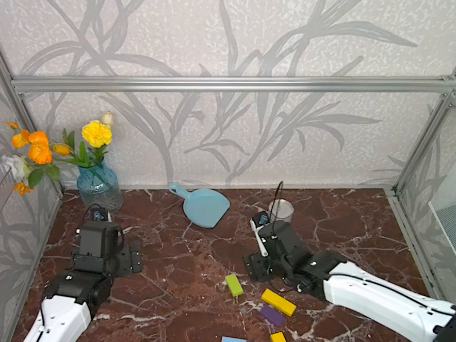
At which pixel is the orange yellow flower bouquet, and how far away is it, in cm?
(43, 158), 80.8 cm
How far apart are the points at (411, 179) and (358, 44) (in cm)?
52.4
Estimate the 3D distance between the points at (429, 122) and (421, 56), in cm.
21.5
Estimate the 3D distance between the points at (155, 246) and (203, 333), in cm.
30.9
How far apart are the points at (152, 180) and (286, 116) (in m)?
0.503
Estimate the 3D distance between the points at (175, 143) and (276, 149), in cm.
33.0
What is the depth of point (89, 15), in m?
0.847
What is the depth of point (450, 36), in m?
0.882
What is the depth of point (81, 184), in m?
1.086
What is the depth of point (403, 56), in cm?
93.0
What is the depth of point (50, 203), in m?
1.235
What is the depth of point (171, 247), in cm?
108.3
